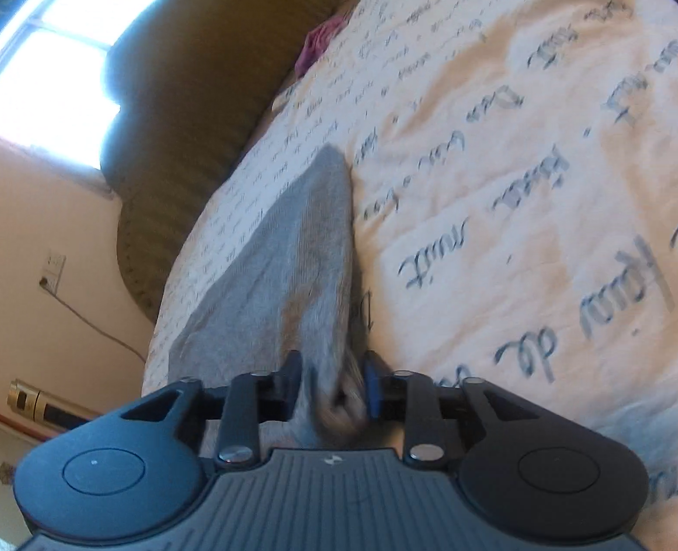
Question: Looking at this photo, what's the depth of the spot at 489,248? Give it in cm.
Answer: 12.6 centimetres.

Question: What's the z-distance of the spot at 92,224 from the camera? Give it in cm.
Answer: 95.4 centimetres.

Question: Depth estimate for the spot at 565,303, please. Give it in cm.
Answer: 9.0 centimetres.

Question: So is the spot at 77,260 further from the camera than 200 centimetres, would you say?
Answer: No.

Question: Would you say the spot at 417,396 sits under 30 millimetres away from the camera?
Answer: No.

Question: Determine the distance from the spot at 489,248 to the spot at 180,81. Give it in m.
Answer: 1.349 metres.

